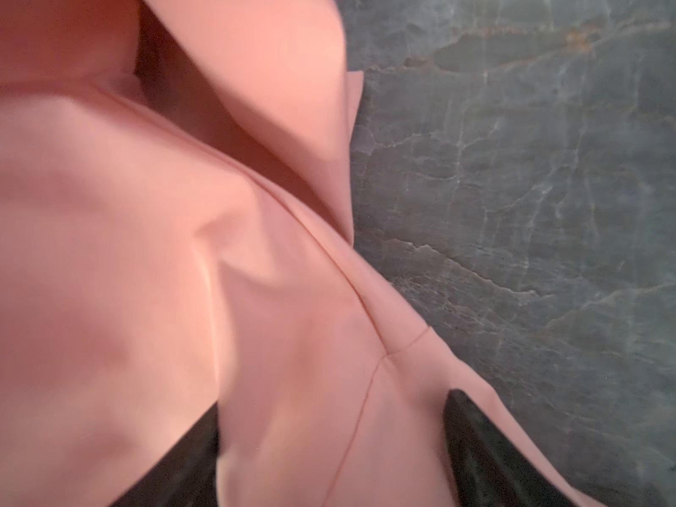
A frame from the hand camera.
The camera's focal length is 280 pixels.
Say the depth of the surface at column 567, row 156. The surface at column 567, row 156 lies at roughly 4.6 in from the camera.
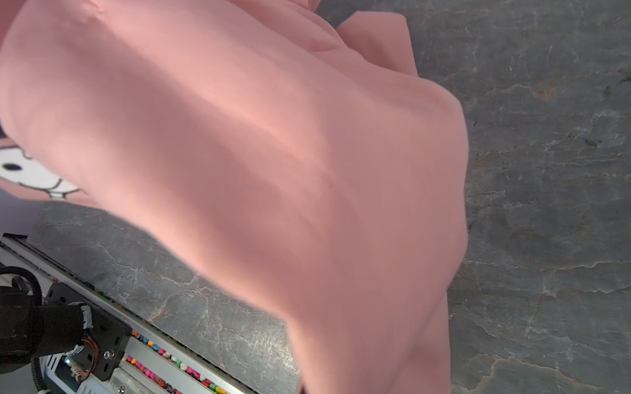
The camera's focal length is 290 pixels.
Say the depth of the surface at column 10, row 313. The surface at column 10, row 313 lies at roughly 15.1 in from the camera.
